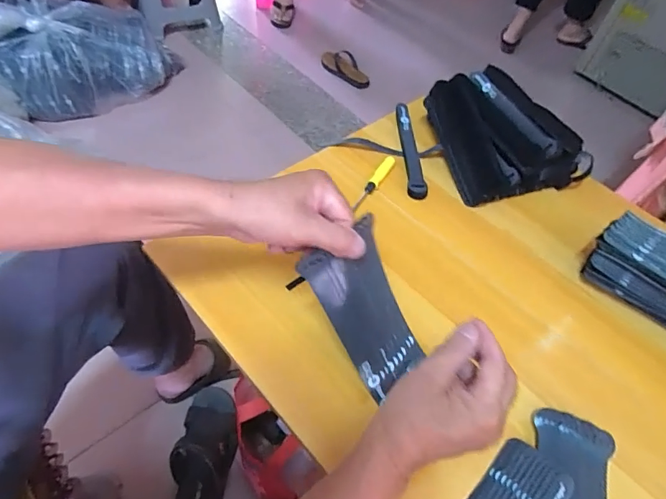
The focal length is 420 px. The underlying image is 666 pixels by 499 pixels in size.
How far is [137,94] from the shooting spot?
1.428m

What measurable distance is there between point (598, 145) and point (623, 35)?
0.410 meters

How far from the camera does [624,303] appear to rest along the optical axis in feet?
1.687

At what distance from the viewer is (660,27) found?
5.057 feet

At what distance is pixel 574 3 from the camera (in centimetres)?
185.7

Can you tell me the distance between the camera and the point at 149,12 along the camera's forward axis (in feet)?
5.401

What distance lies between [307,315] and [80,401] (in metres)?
0.655

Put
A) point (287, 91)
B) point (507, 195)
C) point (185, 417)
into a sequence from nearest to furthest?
1. point (507, 195)
2. point (185, 417)
3. point (287, 91)

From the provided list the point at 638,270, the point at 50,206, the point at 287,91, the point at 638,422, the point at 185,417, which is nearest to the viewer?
the point at 50,206

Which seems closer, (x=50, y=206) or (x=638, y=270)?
(x=50, y=206)

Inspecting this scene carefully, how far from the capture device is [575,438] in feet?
1.324

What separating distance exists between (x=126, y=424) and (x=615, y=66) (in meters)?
2.050

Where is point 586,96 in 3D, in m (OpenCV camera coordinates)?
(1.058, -0.640, 1.767)

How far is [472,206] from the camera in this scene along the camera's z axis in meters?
0.606

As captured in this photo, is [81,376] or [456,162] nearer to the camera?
[456,162]

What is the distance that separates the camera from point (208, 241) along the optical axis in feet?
1.705

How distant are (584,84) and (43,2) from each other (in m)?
1.980

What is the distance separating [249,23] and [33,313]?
1.778m

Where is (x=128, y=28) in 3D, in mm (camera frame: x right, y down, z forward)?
(-654, -708, 1355)

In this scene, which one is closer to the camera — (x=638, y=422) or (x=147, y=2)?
(x=638, y=422)

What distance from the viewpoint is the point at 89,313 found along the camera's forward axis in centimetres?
49.9

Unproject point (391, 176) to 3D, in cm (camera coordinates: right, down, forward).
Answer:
(8.7, -10.9, 62.9)

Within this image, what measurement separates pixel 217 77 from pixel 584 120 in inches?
59.37
